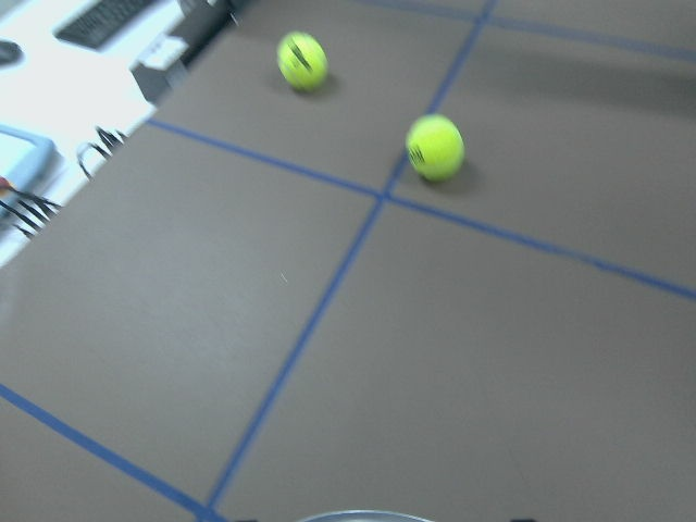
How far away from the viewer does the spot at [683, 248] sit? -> The spot at [683, 248] sits about 0.521 m away.
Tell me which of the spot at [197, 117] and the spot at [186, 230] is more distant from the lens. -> The spot at [197, 117] is deeper.
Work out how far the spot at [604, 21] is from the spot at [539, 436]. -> Best guess: 0.642 m.
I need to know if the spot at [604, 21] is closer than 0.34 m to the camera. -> no
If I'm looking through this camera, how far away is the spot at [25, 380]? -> It's 0.521 m away.
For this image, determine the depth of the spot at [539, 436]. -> Depth: 0.437 m.
